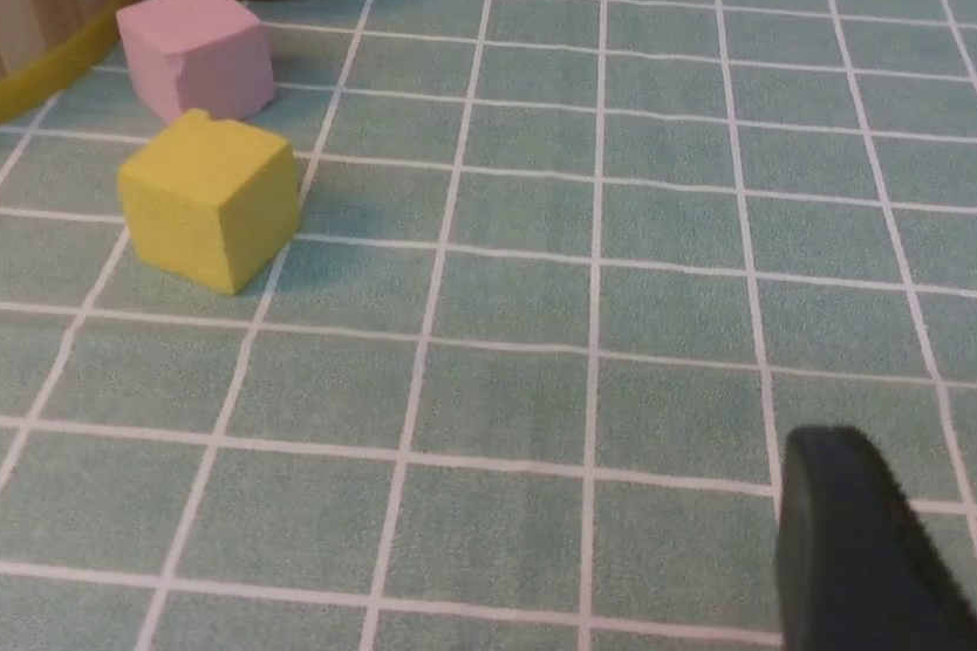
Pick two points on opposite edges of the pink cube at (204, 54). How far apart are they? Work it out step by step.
Physical span ≈ 5.0 cm
Edges: (130, 74), (267, 38)
Span in the image = √((267 − 130)² + (74 − 38)²) = 142 px
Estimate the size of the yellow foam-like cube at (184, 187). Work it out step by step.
Physical span ≈ 5.3 cm
Edges: (123, 164), (294, 231)
Span in the image = √((294 − 123)² + (231 − 164)²) = 184 px
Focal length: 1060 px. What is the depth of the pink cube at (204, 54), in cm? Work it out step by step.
Depth = focal length × physical span ÷ span in the image = 1060 × 5.0 ÷ 142 = 37.3 cm
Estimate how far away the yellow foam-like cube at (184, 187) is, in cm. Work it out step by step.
Depth = focal length × physical span ÷ span in the image = 1060 × 5.3 ÷ 184 = 30.5 cm
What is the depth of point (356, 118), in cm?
37.8
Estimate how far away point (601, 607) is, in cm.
24.5
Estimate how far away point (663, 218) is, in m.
0.346
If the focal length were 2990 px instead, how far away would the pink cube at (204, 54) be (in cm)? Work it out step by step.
Depth = focal length × physical span ÷ span in the image = 2990 × 5.0 ÷ 142 = 105.3 cm
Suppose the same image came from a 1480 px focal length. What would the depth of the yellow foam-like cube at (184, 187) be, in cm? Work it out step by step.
Depth = focal length × physical span ÷ span in the image = 1480 × 5.3 ÷ 184 = 42.6 cm
